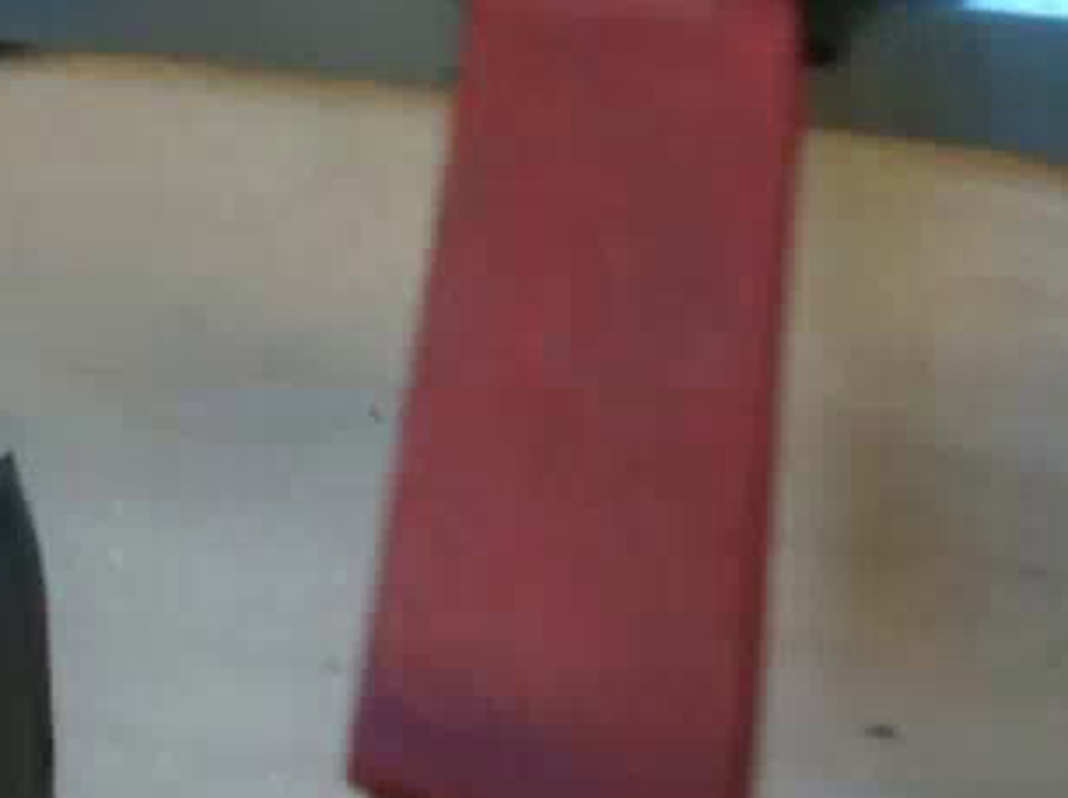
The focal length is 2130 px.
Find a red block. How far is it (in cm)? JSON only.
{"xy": [562, 691], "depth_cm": 11.2}
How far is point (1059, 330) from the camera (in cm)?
26.6
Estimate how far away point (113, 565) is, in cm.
27.7
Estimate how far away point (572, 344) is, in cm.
11.7
